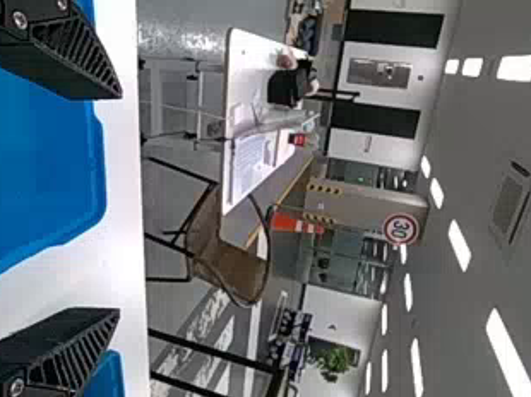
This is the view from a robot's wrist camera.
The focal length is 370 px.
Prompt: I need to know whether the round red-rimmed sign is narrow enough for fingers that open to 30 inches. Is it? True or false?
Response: True.

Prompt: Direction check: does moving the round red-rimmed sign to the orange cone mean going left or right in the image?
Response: Left.

